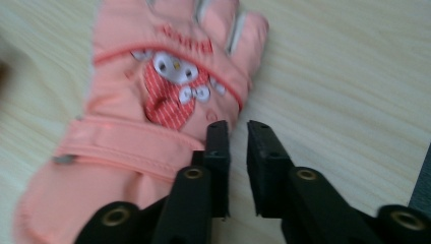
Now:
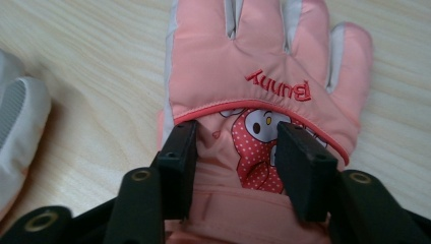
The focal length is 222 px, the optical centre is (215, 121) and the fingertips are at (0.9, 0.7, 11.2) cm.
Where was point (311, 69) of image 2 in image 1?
[215, 36]
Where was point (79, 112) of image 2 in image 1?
[26, 73]
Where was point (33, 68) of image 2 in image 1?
out of view
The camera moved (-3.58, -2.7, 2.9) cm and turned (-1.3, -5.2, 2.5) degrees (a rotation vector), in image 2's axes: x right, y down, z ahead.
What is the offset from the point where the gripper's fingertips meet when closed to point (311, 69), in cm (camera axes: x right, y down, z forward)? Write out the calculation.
Match in image 1: (215, 36)
Lens distortion: small
Corrected for the turn = (215, 36) rotated by (1.3, 5.2, -2.5) degrees = (231, 30)
Shift in x = 231 - 311 = -80 px
Pixels from centre = 231 - 215 = 16 px
Depth = (focal length × move right - pixels from centre × move ahead) / shift = (222 × (-3.58) - 16 × 2.9) / (-80) = (-794.76 - 46.4) / (-80) = -841.16 / (-80) = 10.5 cm
Right of the camera = (x - centre x) × depth / focal length = (311 - 215) × 10.5 / 222 = 4.5 cm
Down from the camera = (y - centre y) × depth / focal length = (69 - 121) × 10.5 / 222 = -2.5 cm
From the fingertips = (right, down, depth) - fingertips = (4.5, -2.5, 10.5) - (0.9, 0.7, 11.2) = (3.6, -3.2, -0.7) cm
Is that point where the fingertips would close? no
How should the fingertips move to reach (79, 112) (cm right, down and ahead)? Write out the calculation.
Match in image 1: (26, 73)
Lens distortion: small
Corrected for the turn = (26, 73) rotated by (1.3, 5.2, -2.5) degrees = (56, 79)
Shift in y = 79 - 112 = -33 px
Pixels from centre = 79 - 121 = -42 px
Depth = (focal length × move down - pixels from centre × move ahead) / shift = (222 × (-2.7) - (-42) × 2.9) / (-33) = (-599.4 - (-121.8)) / (-33) = -477.6 / (-33) = 14.5 cm
Right of the camera = (x - centre x) × depth / focal length = (79 - 215) × 14.5 / 222 = -8.9 cm
Down from the camera = (y - centre y) × depth / focal length = (112 - 121) × 14.5 / 222 = -0.6 cm
From the fingertips = (right, down, depth) - fingertips = (-8.9, -0.6, 14.5) - (0.9, 0.7, 11.2) = (-9.8, -1.3, 3.3) cm
Is that point where the fingertips would close? no
